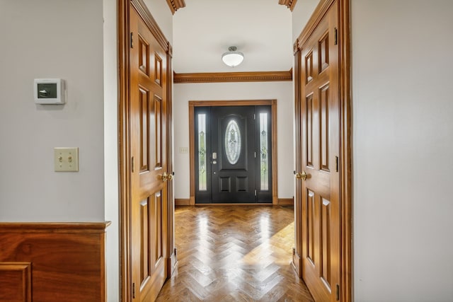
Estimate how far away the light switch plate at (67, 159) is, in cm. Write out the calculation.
Endpoints: (54, 159), (78, 159)
Actual size ≈ 11.8 cm
Size in the image = 78 − 54 = 24 px
Focal length ≈ 250 px
Depth = focal length × actual size ÷ size in the image = 250 × 11.8 ÷ 24 = 122.9 cm
